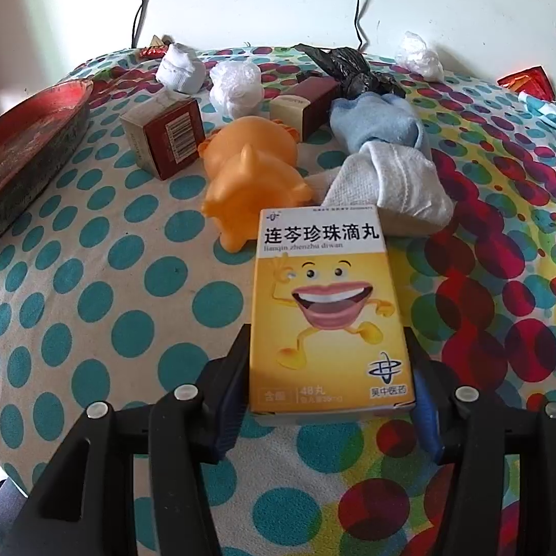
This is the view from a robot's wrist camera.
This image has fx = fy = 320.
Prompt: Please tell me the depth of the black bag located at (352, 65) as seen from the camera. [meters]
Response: Around 0.258 meters

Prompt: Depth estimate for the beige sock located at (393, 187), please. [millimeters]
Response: Around 137 millimeters

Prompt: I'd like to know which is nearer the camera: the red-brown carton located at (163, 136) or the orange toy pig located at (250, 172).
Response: The orange toy pig

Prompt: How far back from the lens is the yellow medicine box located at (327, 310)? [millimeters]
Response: Around 104 millimeters

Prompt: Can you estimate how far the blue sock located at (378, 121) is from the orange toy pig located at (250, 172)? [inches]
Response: Around 3.1 inches

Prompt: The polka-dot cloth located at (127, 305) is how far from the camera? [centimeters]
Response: Around 13.3 centimeters

